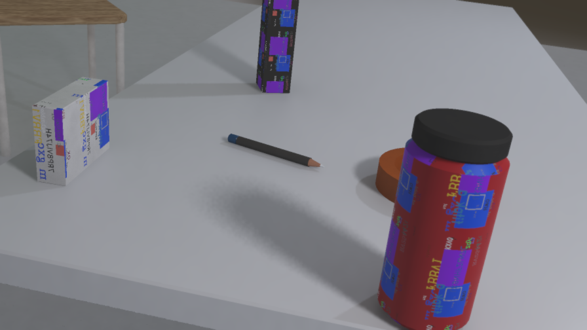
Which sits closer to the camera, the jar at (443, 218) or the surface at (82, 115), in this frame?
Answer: The jar at (443, 218)
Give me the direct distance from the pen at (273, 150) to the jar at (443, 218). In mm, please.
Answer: 305 mm
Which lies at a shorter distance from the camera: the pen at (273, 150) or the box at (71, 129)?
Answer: The box
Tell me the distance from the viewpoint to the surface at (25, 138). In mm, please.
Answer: 2203 mm
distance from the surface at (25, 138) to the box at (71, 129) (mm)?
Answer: 1822 mm
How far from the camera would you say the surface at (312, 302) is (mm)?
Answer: 433 mm
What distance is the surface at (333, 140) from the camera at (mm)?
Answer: 719 mm
